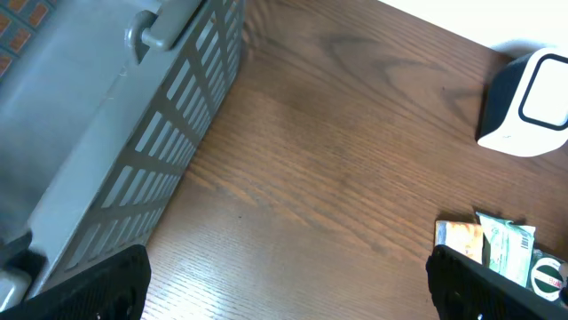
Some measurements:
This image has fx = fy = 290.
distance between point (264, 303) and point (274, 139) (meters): 0.211
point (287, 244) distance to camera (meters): 0.374
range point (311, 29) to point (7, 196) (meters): 0.432
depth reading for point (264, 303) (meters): 0.361
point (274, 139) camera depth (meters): 0.391
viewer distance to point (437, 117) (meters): 0.419
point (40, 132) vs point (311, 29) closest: point (40, 132)
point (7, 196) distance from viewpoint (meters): 0.324
